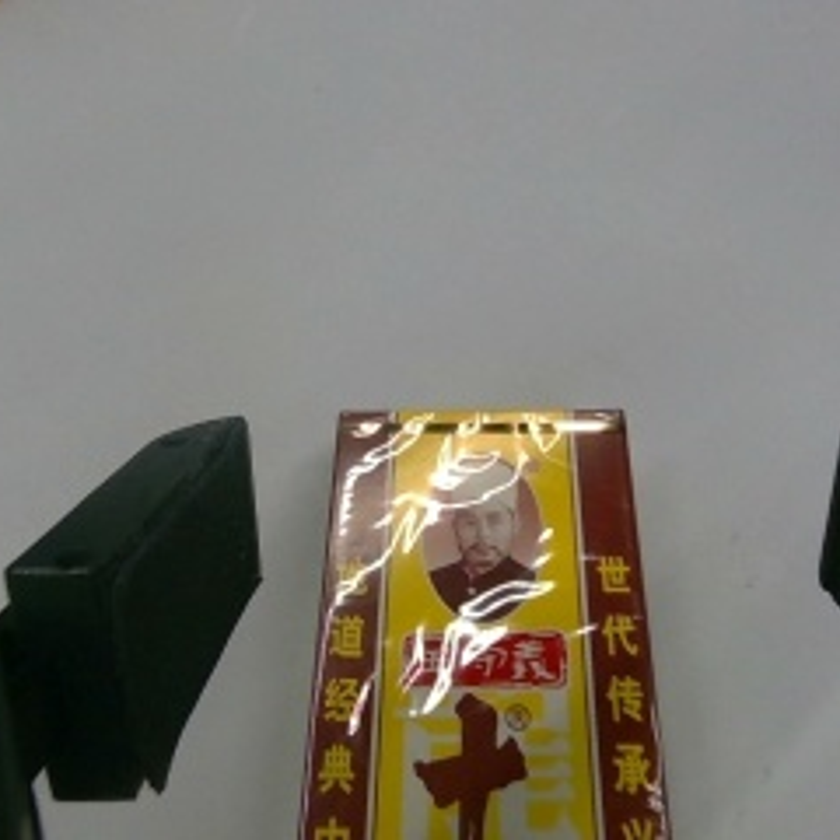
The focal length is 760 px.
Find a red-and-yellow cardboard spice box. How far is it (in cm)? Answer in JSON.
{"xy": [484, 694], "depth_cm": 12.7}
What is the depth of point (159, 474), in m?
0.081
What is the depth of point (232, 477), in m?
0.088
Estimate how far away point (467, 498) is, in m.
0.145
